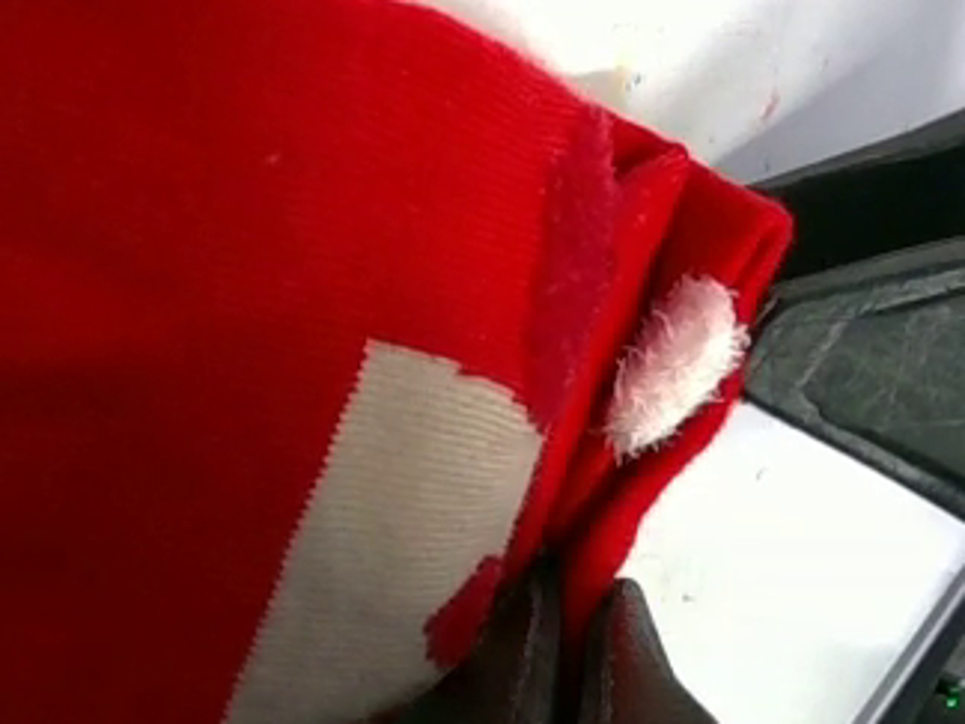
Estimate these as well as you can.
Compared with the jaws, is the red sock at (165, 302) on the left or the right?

Left, I think.

